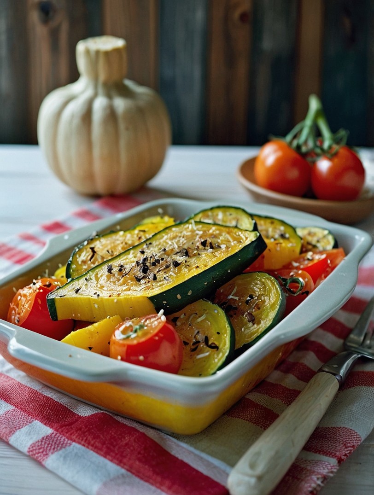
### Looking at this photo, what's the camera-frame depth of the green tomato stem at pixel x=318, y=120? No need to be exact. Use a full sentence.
The depth of the green tomato stem at pixel x=318, y=120 is 87 cm.

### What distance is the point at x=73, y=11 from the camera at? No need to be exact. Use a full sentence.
From the viewpoint of this photo, the point at x=73, y=11 is 117 cm away.

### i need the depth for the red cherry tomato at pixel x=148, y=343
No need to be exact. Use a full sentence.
Seen from the camera, the red cherry tomato at pixel x=148, y=343 lies at a depth of 48 cm.

